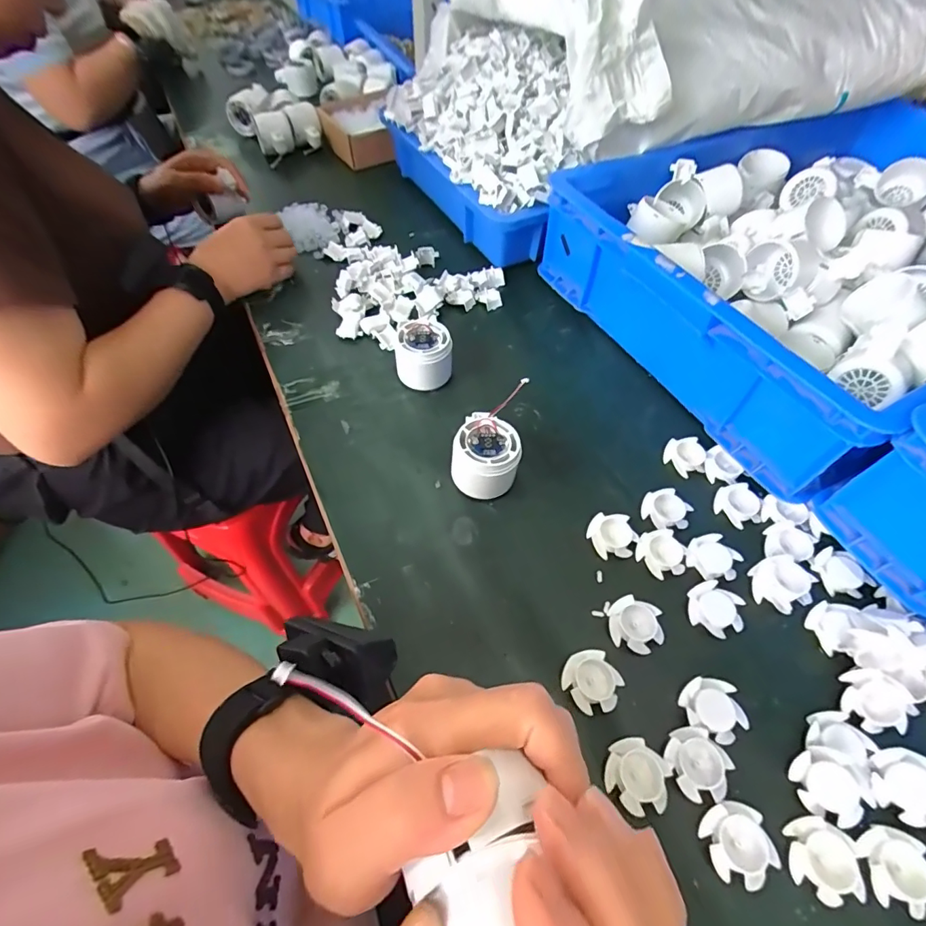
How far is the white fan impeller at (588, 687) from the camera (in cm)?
33.9
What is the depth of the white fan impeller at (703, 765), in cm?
31.1
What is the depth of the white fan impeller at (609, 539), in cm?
40.8
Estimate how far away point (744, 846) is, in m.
0.285
